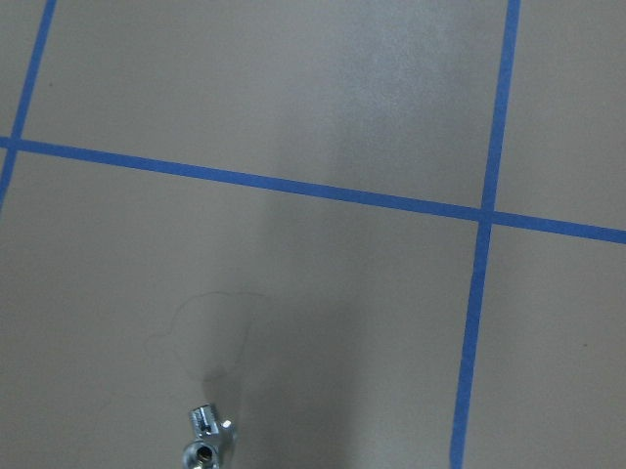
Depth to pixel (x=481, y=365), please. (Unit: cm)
Roughly 33.7 cm
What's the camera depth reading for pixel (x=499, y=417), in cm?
Roughly 33.1 cm
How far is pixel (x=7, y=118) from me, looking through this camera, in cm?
Roughly 39.5 cm
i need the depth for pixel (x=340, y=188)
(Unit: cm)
Roughly 36.2 cm
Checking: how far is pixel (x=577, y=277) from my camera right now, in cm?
Roughly 33.9 cm
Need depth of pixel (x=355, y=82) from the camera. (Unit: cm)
Roughly 37.3 cm
